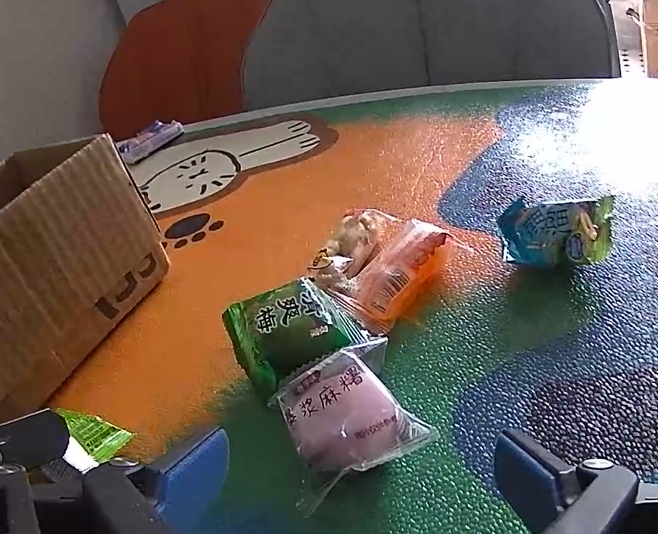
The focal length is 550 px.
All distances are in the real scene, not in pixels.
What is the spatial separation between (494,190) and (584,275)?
0.325 ft

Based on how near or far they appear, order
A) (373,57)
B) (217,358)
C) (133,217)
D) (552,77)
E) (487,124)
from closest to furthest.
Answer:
1. (217,358)
2. (133,217)
3. (487,124)
4. (552,77)
5. (373,57)

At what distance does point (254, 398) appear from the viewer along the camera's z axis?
0.236 metres

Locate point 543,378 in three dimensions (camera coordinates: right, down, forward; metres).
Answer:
(0.082, 0.042, 0.197)

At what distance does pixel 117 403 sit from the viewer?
26.1 cm

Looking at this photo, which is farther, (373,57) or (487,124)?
(373,57)

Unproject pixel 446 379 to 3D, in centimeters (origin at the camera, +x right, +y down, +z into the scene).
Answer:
(4.7, 4.5, 21.3)

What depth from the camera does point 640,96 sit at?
1.227ft

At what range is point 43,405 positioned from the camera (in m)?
0.275

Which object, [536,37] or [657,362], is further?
[536,37]

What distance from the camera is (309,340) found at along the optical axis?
0.722 ft

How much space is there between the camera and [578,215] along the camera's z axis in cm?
23.3

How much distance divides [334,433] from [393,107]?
0.364m

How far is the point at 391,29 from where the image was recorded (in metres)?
0.679

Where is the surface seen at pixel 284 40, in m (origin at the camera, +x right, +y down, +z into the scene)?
(-0.062, -0.309, 0.705)

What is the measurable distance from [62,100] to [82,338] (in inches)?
38.70

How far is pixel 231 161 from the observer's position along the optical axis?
0.488m

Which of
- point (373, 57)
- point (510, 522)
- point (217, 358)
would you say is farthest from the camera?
point (373, 57)

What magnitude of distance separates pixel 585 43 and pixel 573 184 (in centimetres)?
31.9

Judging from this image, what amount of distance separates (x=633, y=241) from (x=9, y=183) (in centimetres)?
43.1

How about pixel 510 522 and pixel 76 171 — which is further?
pixel 76 171

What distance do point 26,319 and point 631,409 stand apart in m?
0.279

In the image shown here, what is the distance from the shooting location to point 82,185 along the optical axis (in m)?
0.283
